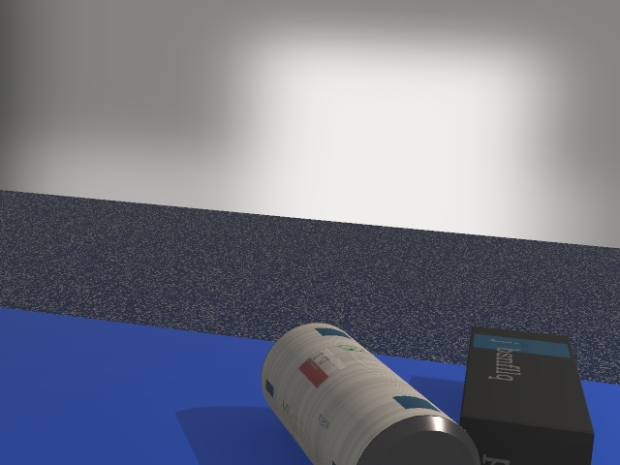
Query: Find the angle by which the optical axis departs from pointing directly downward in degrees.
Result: 80
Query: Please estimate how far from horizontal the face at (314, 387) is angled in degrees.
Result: 52
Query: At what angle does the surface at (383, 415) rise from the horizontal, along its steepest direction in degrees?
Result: 26
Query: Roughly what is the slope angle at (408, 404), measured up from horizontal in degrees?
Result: 1
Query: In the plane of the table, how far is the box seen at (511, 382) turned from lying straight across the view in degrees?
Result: 78
